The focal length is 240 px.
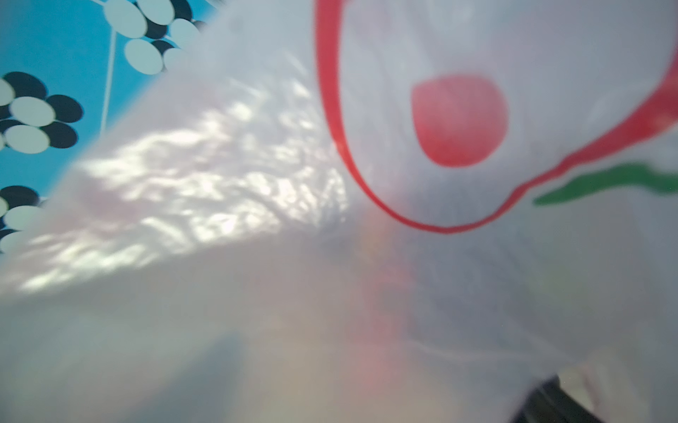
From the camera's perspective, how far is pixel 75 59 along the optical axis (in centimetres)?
33.9

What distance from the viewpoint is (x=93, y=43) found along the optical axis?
1.138ft

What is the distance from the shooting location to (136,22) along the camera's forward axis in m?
0.374

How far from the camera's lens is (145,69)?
1.296 ft

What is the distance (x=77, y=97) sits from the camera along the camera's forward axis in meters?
0.348

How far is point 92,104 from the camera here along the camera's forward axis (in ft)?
1.183

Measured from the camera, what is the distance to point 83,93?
351 mm

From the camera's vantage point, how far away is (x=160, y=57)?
0.405m
